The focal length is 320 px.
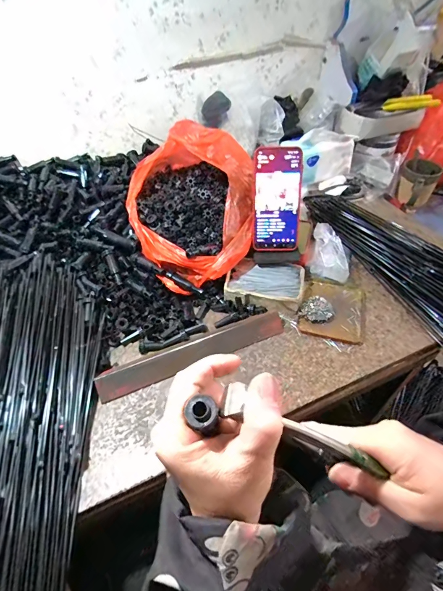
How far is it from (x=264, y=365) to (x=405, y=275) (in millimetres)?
302

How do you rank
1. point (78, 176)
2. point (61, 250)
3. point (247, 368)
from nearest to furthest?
1. point (247, 368)
2. point (61, 250)
3. point (78, 176)

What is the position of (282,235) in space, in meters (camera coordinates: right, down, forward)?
(0.105, -0.103, 0.557)

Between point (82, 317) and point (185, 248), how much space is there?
19.7cm

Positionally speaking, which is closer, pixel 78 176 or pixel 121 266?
pixel 121 266

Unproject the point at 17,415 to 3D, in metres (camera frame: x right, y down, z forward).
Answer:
(-0.247, 0.146, 0.392)

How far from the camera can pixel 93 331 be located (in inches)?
19.14

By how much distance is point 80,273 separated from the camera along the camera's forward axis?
0.55 m

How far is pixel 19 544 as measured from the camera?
328mm

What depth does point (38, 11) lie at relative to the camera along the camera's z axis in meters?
0.56

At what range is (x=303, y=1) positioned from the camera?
2.350ft

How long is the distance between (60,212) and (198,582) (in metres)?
0.63

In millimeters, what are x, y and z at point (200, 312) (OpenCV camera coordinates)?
(-34, 28, 541)

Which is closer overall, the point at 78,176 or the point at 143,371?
the point at 143,371

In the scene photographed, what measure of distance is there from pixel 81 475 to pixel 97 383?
110mm

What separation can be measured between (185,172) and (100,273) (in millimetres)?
262

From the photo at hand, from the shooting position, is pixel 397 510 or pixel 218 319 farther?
pixel 218 319

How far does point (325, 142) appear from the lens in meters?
0.72

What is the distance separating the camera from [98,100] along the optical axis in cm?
67.1

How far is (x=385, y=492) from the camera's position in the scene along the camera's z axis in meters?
0.22

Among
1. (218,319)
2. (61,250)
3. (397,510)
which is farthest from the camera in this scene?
(61,250)

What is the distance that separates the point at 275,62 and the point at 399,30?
0.32 meters

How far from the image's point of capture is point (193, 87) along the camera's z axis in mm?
740
